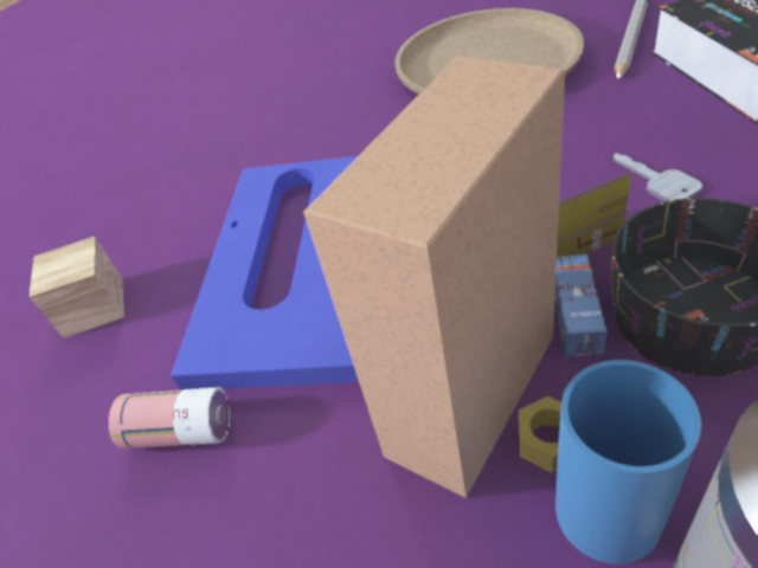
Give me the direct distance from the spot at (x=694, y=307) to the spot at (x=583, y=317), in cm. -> 5.9 centimetres
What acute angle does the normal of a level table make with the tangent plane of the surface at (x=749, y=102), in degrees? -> 0°
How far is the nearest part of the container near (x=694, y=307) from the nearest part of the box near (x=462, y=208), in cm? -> 2.8 centimetres
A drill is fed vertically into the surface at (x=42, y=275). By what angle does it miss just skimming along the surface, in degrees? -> 90°
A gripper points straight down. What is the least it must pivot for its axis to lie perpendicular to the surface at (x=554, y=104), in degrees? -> 90°
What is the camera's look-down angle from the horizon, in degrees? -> 45°
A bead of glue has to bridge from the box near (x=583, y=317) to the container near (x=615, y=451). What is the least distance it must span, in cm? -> 5.8 centimetres
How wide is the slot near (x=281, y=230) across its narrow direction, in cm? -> 2.8 centimetres
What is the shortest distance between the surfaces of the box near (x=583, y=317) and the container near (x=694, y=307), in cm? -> 0.7 centimetres
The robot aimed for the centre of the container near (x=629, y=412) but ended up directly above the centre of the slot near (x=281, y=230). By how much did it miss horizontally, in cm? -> 24.0 centimetres
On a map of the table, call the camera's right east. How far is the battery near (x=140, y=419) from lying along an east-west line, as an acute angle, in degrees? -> 2°
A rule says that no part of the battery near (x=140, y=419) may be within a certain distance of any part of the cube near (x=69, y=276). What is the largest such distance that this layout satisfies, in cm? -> 7.8 centimetres
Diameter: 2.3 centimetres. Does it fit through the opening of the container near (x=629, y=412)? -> yes
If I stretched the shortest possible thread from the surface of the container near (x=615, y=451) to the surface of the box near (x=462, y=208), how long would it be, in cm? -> 3.2 centimetres
